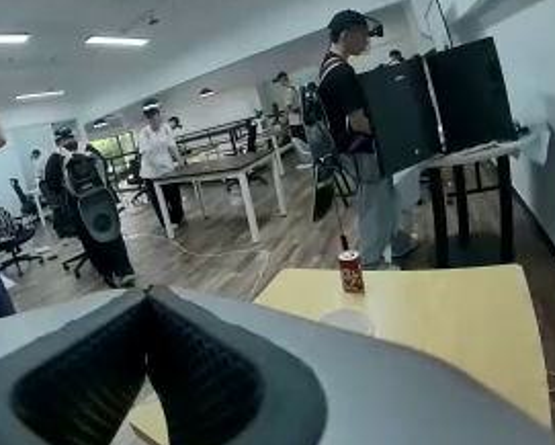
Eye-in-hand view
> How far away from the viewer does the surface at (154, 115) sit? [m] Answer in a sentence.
The surface at (154, 115) sits 3.411 m from the camera.
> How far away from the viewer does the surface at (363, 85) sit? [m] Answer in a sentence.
The surface at (363, 85) sits 1.329 m from the camera.
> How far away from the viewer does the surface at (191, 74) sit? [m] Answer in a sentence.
The surface at (191, 74) sits 5.357 m from the camera.
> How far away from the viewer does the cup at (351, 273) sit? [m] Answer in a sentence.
The cup at (351, 273) sits 0.793 m from the camera.
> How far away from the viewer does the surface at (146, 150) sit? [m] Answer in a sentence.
The surface at (146, 150) sits 3.432 m from the camera.
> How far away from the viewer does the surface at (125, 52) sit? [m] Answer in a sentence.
The surface at (125, 52) sits 5.186 m from the camera.
